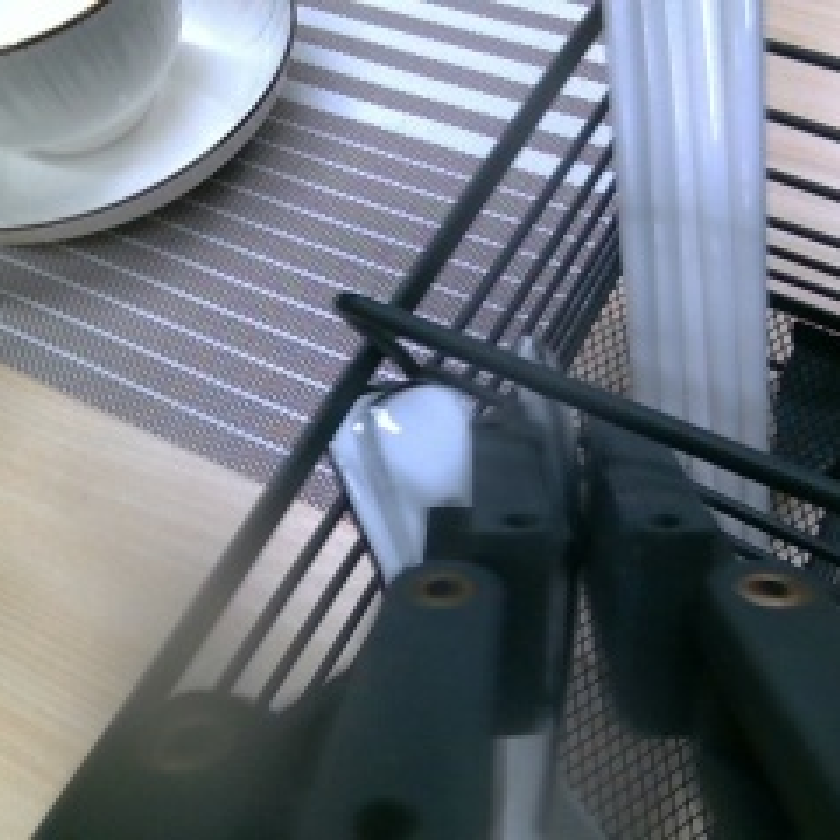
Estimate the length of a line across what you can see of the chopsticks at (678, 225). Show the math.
Actual size: about 2.7 cm
Opposite edges: (619, 227), (763, 223)
Apparent size = sqrt((763 - 619)^2 + (227 - 223)^2) = 144 px
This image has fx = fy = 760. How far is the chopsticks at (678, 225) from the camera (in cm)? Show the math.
Depth = focal length * actual size / apparent size = 760 * 2.7 / 144 = 14.2 cm
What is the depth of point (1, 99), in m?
0.242
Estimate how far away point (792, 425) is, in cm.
22.3
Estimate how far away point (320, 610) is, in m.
0.200
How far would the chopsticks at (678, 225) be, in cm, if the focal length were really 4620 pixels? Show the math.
Depth = focal length * actual size / apparent size = 4620 * 2.7 / 144 = 86.6 cm
